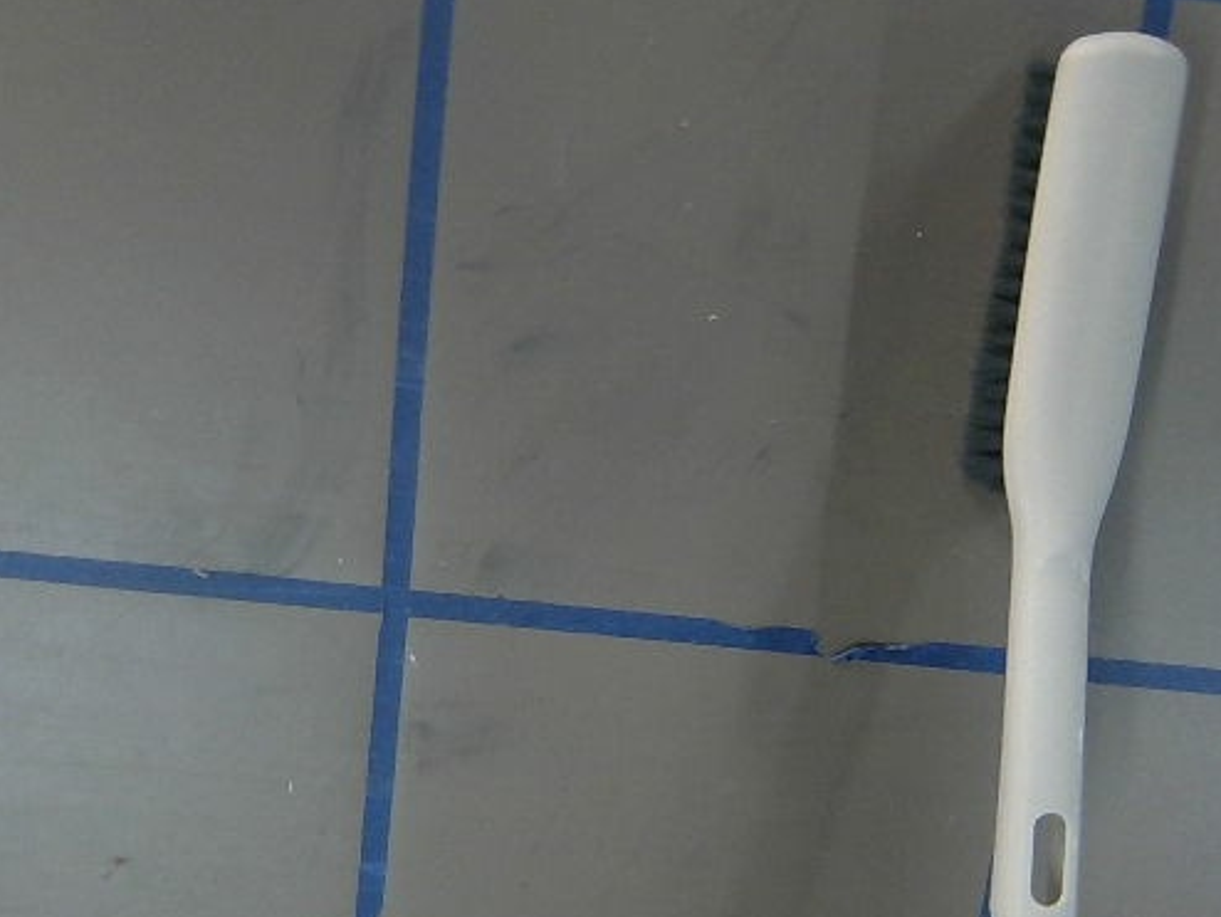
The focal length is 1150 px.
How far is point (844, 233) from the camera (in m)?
0.387
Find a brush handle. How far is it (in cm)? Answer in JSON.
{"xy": [1111, 144], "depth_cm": 33.8}
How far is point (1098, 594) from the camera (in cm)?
41.7
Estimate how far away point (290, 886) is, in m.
0.427
